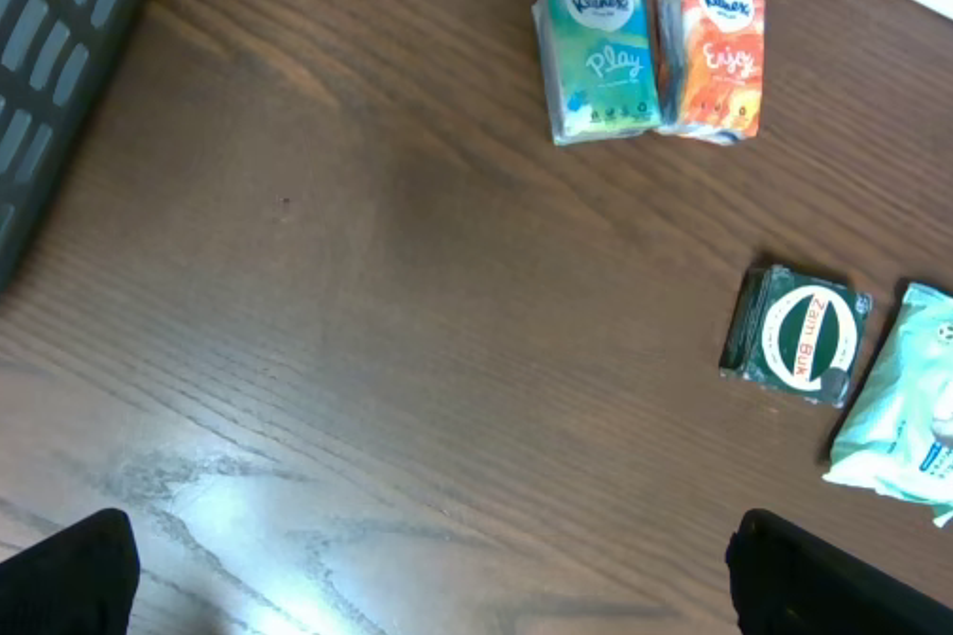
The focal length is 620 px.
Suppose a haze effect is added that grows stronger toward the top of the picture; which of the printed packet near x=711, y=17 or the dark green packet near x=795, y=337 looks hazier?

The printed packet.

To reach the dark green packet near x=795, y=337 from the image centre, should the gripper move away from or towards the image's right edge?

Towards.

